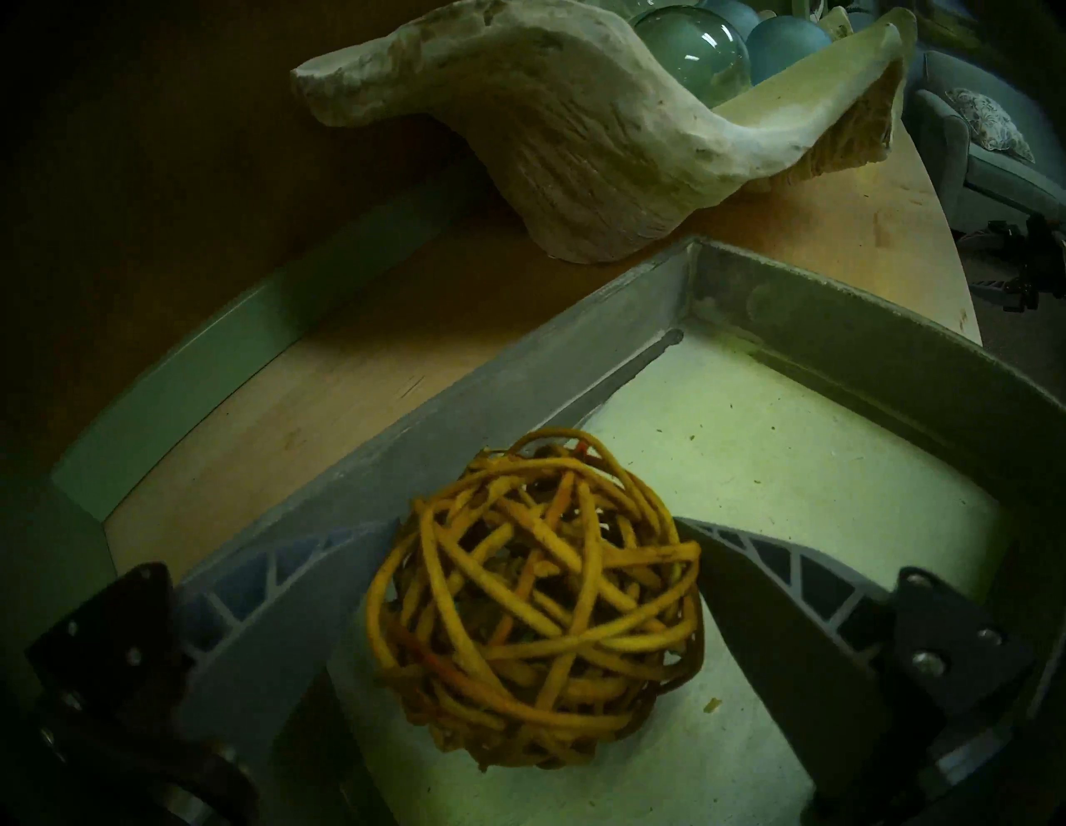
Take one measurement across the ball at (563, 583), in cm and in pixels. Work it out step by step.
Physical span ≈ 7.4 cm
Opposite edges: (406, 716), (661, 501)
Span in the image = √((661 - 406)² + (716 - 501)²) = 334 px
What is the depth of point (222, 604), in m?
0.06
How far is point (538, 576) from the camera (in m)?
0.08
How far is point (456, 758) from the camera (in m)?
0.11
